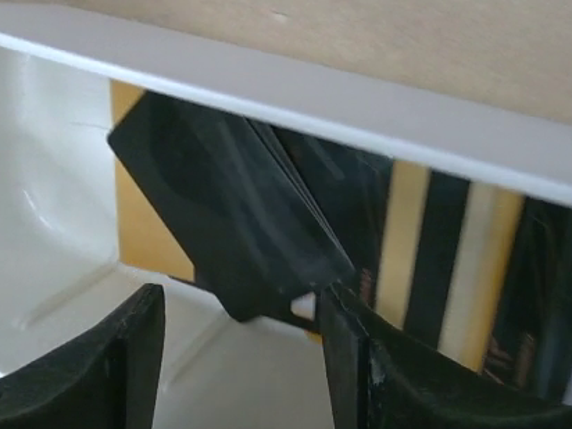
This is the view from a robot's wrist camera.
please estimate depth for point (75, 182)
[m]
0.219
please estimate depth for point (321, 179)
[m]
0.183
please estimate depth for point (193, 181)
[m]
0.199
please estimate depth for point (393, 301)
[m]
0.188
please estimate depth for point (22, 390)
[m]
0.073
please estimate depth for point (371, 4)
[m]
0.167
